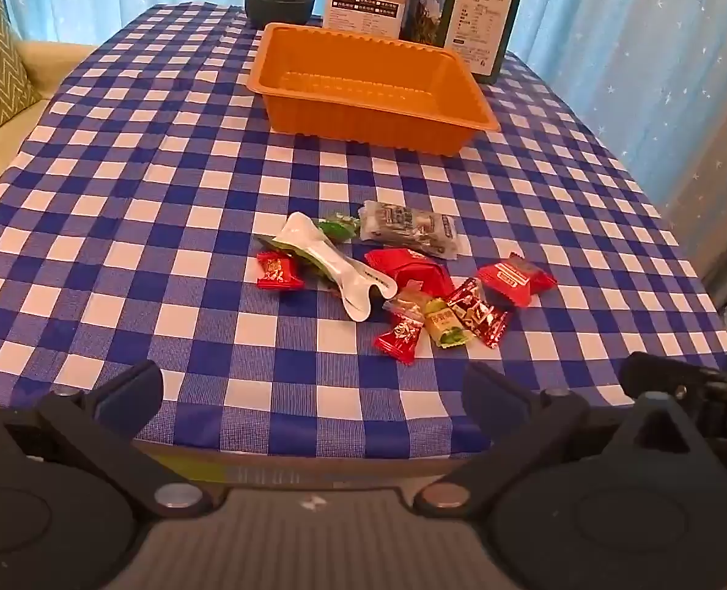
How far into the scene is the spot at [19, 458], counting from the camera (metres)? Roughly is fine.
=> 0.06
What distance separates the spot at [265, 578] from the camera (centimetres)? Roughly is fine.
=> 5
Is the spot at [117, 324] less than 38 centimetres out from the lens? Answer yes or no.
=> Yes
